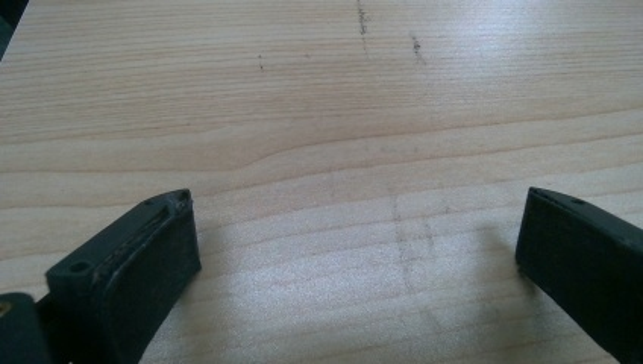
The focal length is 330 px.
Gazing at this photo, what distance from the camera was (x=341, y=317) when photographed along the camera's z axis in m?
0.116

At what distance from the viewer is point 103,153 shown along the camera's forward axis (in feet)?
0.460

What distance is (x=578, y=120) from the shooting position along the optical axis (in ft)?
0.504

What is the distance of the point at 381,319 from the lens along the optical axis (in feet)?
0.382

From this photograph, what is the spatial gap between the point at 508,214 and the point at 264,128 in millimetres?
109

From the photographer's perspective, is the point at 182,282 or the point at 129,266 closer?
the point at 129,266

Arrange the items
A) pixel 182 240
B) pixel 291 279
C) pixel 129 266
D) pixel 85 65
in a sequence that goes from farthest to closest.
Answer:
pixel 85 65 > pixel 291 279 > pixel 182 240 > pixel 129 266

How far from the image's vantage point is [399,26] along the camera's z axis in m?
0.176

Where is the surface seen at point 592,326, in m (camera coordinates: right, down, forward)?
(0.062, 0.033, 0.075)

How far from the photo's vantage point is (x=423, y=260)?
125 millimetres

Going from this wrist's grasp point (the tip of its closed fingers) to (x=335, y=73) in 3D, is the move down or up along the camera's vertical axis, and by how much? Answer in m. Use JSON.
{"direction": "up", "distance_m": 0.061}

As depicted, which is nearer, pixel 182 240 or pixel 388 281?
pixel 182 240

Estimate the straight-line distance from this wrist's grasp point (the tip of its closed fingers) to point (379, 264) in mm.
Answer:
29

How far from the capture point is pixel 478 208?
0.134 metres

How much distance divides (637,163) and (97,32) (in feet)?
0.872

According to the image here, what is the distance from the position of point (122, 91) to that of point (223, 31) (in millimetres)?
59

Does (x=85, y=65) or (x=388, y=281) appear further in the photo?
(x=85, y=65)

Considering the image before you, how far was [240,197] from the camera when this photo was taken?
134 mm

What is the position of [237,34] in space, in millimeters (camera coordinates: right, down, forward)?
(-44, -77, 171)

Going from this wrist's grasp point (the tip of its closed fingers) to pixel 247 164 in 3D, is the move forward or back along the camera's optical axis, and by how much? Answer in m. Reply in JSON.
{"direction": "forward", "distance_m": 0.027}

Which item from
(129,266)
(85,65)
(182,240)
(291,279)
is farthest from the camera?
(85,65)

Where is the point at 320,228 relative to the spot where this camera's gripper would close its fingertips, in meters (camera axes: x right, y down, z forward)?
(-0.010, 0.011, 0.016)

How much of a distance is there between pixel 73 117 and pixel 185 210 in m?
0.104

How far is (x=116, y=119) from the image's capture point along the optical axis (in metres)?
0.148

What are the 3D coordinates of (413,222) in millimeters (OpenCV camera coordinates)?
(36, 16, 131)

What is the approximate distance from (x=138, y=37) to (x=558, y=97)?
21.2cm

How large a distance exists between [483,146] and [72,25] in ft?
0.704
